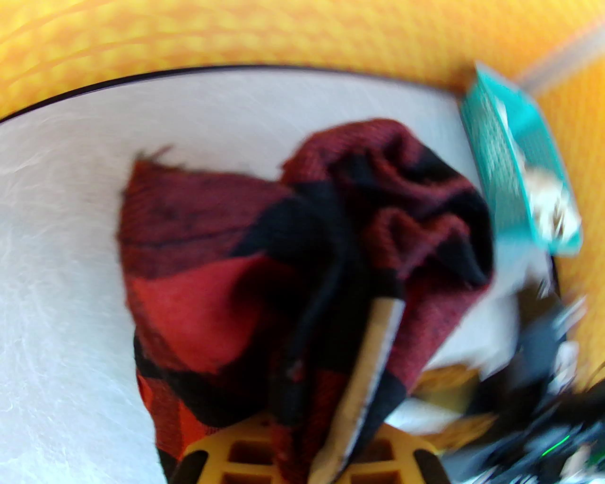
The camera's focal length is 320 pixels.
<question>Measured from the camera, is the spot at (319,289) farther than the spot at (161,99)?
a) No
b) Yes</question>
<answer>a</answer>
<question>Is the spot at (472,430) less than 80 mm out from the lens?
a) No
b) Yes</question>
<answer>a</answer>
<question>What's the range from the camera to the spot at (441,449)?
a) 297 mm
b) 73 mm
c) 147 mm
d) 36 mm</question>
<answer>c</answer>
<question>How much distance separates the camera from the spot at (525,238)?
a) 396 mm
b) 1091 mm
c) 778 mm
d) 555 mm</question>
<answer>a</answer>
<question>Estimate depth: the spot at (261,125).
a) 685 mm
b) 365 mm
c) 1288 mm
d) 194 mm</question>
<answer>b</answer>
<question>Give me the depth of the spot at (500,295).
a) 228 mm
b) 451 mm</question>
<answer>b</answer>
